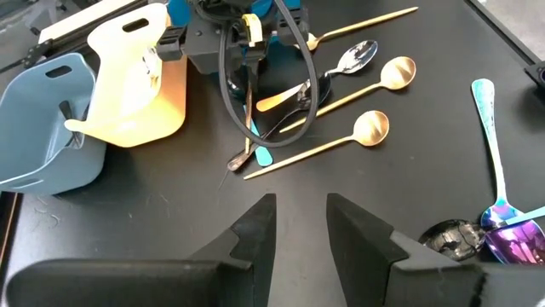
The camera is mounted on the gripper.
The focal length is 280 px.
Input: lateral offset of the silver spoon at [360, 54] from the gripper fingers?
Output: Approximately 9.5 cm to the right.
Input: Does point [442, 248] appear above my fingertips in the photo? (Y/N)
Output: N.
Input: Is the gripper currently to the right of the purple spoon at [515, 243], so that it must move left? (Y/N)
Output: N
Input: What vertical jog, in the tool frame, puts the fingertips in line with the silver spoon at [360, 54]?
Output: The TCP, moving up or down in the gripper's frame to center on the silver spoon at [360, 54], needs to go 5.8 cm up.
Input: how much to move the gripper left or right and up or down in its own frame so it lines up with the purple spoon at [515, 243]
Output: Shift 18.0 cm to the right and 8.3 cm down.
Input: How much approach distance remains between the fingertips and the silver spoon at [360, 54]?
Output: The silver spoon at [360, 54]: 26.9 cm.
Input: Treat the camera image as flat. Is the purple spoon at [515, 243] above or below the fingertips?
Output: In the camera image, the purple spoon at [515, 243] is below the fingertips.
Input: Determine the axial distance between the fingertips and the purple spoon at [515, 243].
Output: That'd be 8.4 cm.
